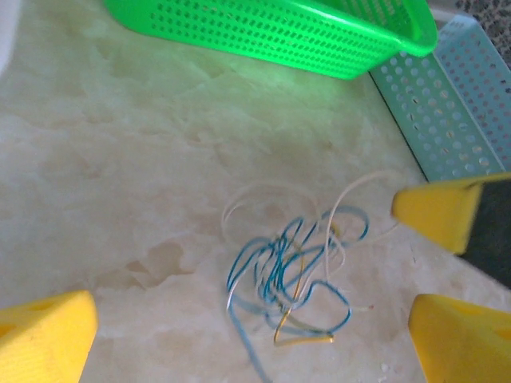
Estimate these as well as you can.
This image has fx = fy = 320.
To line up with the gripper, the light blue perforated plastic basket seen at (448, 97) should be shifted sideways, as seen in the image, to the left.
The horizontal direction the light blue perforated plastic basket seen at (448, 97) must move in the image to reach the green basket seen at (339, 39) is left.
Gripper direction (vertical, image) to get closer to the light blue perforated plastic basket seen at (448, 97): up.
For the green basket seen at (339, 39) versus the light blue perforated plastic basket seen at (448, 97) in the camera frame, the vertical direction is up.
